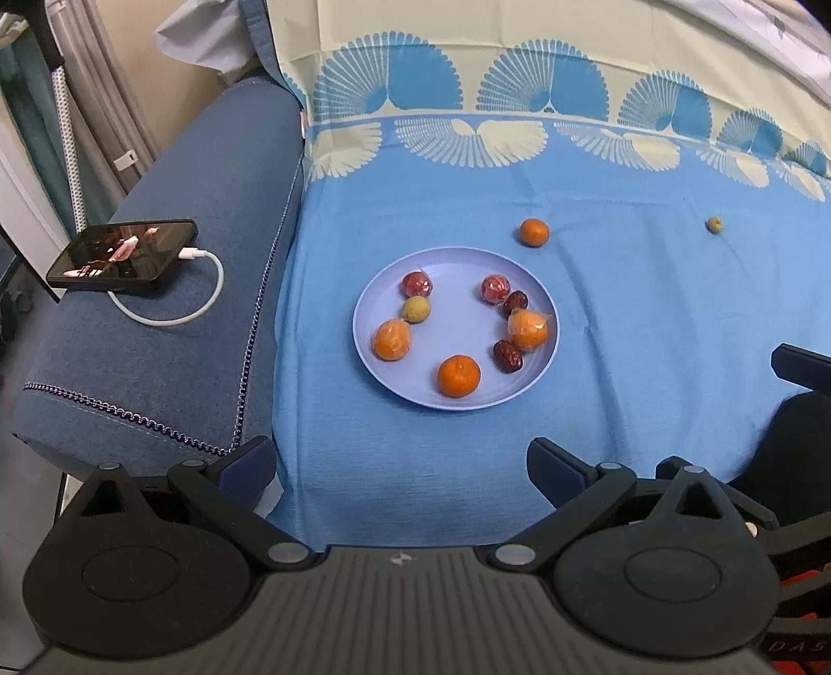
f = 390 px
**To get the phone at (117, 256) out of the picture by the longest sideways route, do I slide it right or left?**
right

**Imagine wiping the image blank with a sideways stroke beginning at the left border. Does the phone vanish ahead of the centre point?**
yes

